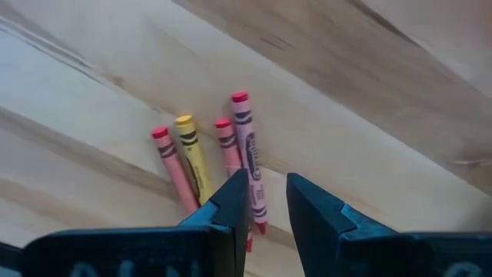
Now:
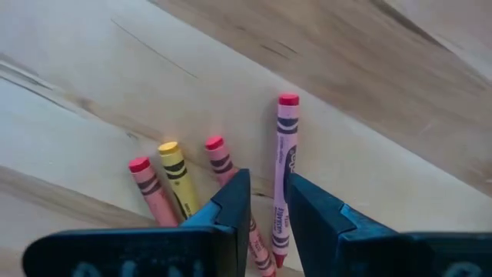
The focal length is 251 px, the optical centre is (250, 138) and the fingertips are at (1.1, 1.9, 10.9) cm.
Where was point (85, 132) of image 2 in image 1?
[118, 105]
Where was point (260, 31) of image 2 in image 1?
[262, 27]
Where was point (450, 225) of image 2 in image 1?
[428, 208]
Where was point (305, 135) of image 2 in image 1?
[297, 115]
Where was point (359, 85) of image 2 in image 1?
[343, 75]
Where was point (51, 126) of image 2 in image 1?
[92, 99]
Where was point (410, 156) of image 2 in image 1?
[390, 139]
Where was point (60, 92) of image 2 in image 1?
[100, 72]
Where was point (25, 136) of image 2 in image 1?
[71, 106]
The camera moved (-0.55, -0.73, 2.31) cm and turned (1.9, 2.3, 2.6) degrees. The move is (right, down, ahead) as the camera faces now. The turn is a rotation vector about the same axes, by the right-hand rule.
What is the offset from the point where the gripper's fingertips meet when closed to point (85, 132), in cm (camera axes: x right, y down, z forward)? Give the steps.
In image 1: (118, 105)
Lens distortion: small
Corrected for the turn = (118, 105) rotated by (-1.9, -2.3, -2.6) degrees = (104, 119)
Shift in x = 104 - 85 = 19 px
Pixels from centre = 104 - 250 = -146 px
Depth = (focal length * move right - pixels from centre * move ahead) / shift = (251 * (-0.55) - (-146) * 2.31) / 19 = (-138.05 - (-337.26)) / 19 = 199.21 / 19 = 10.5 cm
Right of the camera = (x - centre x) * depth / focal length = (85 - 250) * 10.5 / 251 = -6.9 cm
Down from the camera = (y - centre y) * depth / focal length = (132 - 138) * 10.5 / 251 = -0.3 cm
Offset = (right, down, depth) - fingertips = (-6.9, -0.3, 10.5) - (1.1, 1.9, 10.9) = (-8.0, -2.2, -0.4) cm
Between the fingers? no
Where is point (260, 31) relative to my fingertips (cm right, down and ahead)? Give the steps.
In image 1: (262, 27)
Lens distortion: small
Corrected for the turn = (262, 27) rotated by (-1.9, -2.3, -2.6) degrees = (247, 37)
Shift in x = 247 - 260 = -13 px
Pixels from centre = 247 - 250 = -3 px
Depth = (focal length * move right - pixels from centre * move ahead) / shift = (251 * (-0.55) - (-3) * 2.31) / (-13) = (-138.05 - (-6.93)) / (-13) = -131.12 / (-13) = 10.1 cm
Right of the camera = (x - centre x) * depth / focal length = (260 - 250) * 10.1 / 251 = 0.4 cm
Down from the camera = (y - centre y) * depth / focal length = (31 - 138) * 10.1 / 251 = -4.3 cm
Offset = (right, down, depth) - fingertips = (0.4, -4.3, 10.1) - (1.1, 1.9, 10.9) = (-0.7, -6.2, -0.8) cm
Between the fingers? no
